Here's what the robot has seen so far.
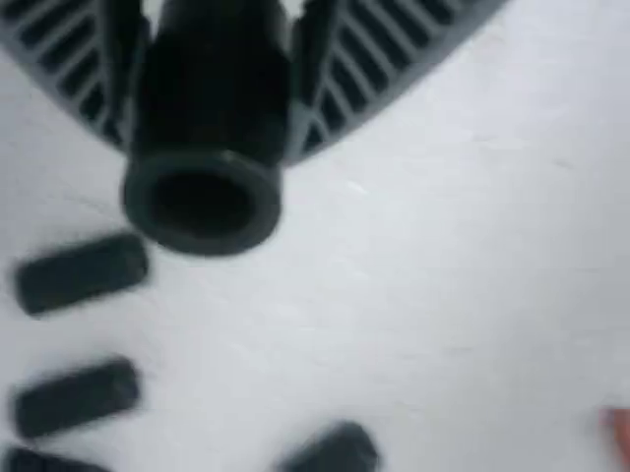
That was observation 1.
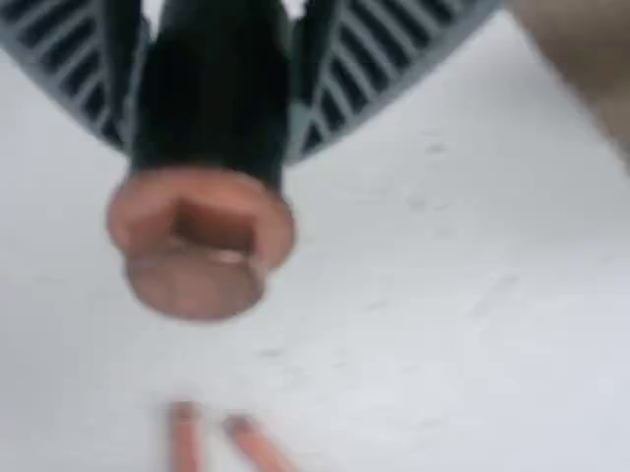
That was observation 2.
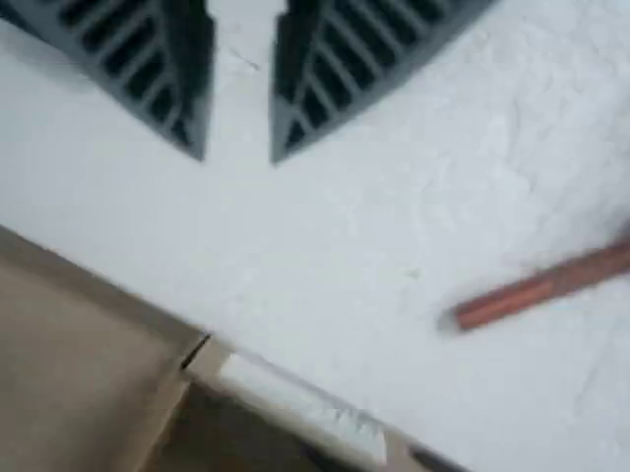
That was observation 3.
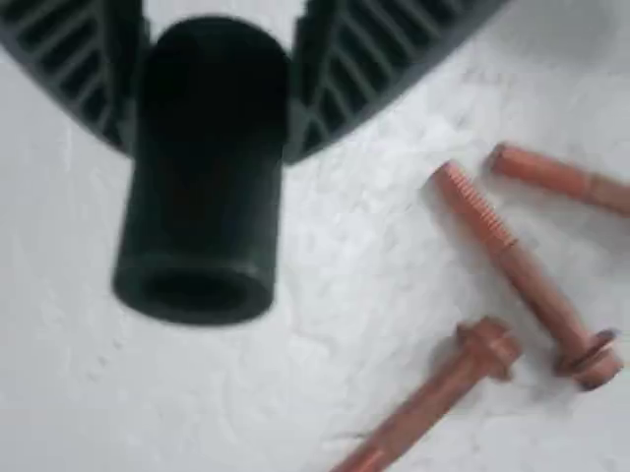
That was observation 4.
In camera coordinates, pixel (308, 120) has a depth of 104 mm.
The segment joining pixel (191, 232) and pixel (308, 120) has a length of 38 mm.
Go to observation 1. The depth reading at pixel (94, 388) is 253 mm.
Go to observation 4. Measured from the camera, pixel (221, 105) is 102 mm away.
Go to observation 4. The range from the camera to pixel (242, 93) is 104 mm.
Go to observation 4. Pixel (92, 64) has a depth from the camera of 93 mm.
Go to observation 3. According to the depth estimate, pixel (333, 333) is 259 mm from the camera.
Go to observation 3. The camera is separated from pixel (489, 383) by 249 mm.
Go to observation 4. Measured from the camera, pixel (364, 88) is 93 mm away.
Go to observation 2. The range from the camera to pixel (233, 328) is 253 mm.
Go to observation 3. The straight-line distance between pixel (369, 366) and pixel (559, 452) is 110 mm.
